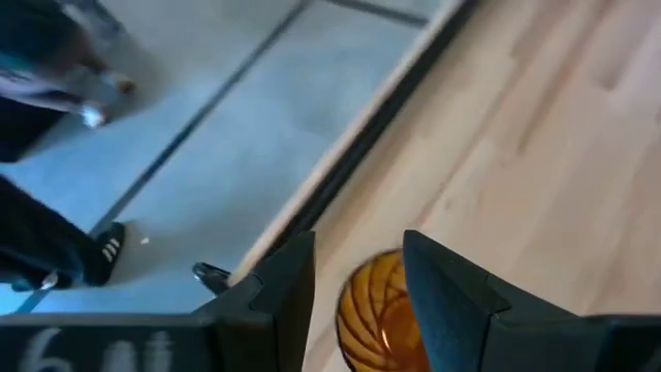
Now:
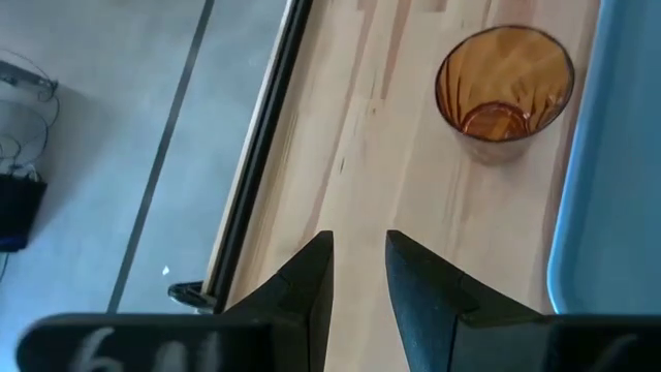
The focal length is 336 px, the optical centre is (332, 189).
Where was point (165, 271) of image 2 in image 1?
[145, 241]
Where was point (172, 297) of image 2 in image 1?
[197, 275]
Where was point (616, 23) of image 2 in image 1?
out of view
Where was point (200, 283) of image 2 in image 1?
[227, 273]
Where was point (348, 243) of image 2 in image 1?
hidden
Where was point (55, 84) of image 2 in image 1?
[118, 25]
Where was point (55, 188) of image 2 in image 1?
[69, 122]
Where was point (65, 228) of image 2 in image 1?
[64, 160]
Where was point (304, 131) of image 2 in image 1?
[413, 153]
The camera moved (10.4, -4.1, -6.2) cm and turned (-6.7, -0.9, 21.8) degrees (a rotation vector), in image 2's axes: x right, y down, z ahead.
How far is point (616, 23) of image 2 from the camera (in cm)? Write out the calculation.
Match in image 1: out of view, so can't triangulate
Estimated depth ≈ 30.5 cm
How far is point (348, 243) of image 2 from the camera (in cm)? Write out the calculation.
Match in image 1: hidden, so can't triangulate
Estimated depth ≈ 37.8 cm
